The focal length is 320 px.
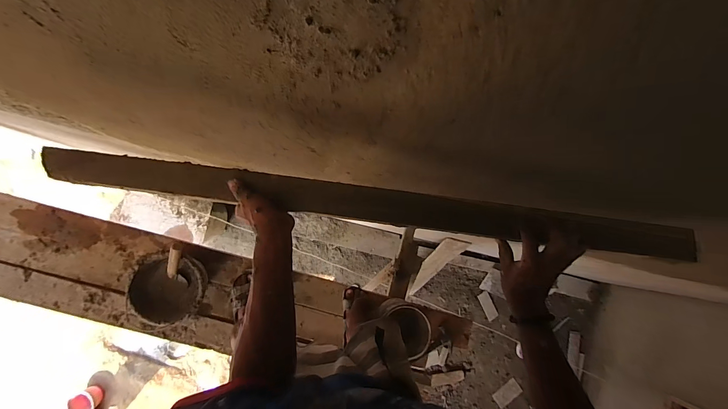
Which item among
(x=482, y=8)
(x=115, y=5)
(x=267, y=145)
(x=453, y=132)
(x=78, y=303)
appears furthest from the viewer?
(x=78, y=303)

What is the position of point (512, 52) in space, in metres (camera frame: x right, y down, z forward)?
(0.110, -0.113, 0.236)

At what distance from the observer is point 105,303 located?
3.921 ft

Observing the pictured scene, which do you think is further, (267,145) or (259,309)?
(267,145)

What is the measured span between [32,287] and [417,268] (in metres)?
1.482

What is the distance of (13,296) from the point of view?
116.3 cm

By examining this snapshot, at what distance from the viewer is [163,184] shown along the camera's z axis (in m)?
0.522

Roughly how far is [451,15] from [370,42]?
7.2 centimetres

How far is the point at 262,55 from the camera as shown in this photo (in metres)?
0.328

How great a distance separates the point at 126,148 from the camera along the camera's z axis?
154.3 cm

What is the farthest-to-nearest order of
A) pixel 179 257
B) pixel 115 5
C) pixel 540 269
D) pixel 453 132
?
pixel 179 257 > pixel 540 269 > pixel 453 132 > pixel 115 5

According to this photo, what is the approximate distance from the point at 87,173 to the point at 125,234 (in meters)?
0.862

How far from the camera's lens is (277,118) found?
52.5 centimetres

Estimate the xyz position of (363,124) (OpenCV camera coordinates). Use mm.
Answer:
(0, -114, 449)

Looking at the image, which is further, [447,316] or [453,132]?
[447,316]

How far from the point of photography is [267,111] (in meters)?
0.501

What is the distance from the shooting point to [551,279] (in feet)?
1.626

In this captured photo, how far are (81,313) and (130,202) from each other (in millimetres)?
1380

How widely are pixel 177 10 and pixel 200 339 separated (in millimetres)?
1247

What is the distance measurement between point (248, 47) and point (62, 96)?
0.700 meters

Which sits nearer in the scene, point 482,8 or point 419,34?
point 482,8

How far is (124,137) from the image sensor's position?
1150 millimetres

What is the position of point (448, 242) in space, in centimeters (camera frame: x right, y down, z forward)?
(59.4, 26.4, 222.7)
